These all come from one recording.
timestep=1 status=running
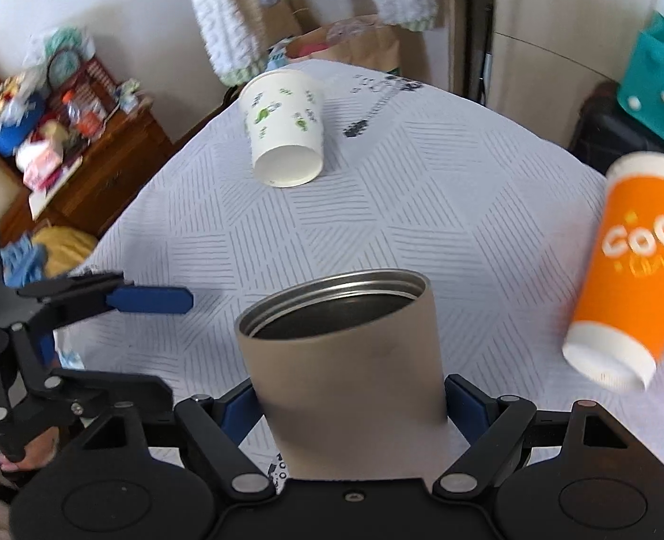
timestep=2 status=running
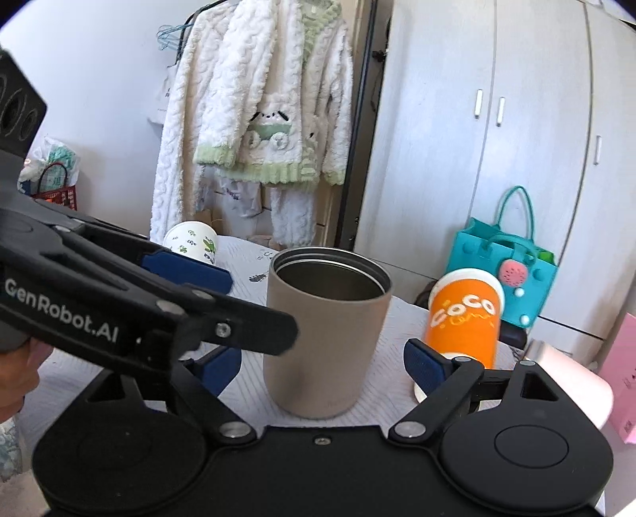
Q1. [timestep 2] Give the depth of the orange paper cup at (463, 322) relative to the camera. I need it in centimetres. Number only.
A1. 21.9

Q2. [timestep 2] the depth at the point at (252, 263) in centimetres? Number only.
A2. 40.0

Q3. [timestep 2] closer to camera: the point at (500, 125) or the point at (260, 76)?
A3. point at (260, 76)

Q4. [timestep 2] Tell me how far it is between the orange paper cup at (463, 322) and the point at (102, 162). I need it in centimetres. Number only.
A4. 142.6

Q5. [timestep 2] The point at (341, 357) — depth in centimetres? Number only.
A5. 16.1

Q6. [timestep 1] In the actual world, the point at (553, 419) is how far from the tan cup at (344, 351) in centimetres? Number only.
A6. 6.2

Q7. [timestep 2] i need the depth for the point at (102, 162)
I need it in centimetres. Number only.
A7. 96.9

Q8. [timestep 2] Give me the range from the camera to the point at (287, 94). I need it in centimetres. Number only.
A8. 64.5

